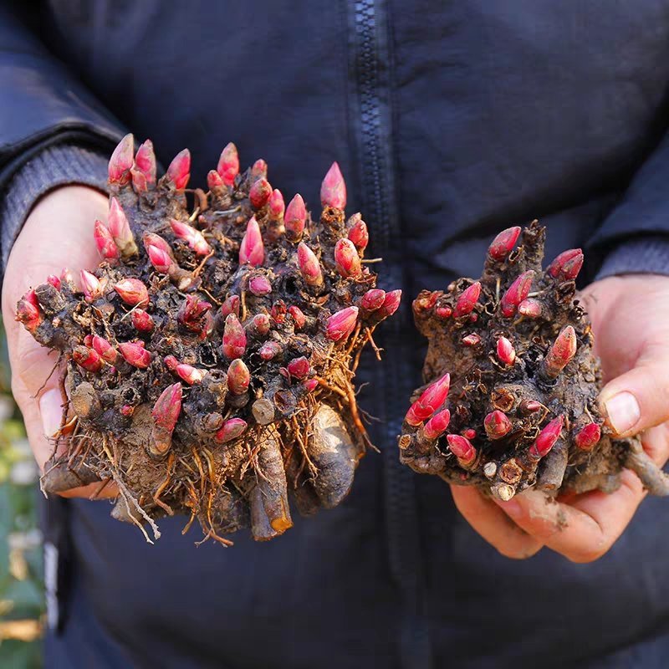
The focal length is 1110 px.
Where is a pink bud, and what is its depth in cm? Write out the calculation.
Position in the image: (120, 229)
Opposite edges: (111, 198), (129, 256)
Apparent size = sqrt((129 - 111)^2 + (256 - 198)^2) = 61 px
True size ≈ 2.3 cm
Depth = focal length * true size / apparent size = 1110 * 2.3 / 61 = 41.9 cm
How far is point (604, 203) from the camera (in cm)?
52.2
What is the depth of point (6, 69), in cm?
49.1
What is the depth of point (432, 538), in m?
0.525
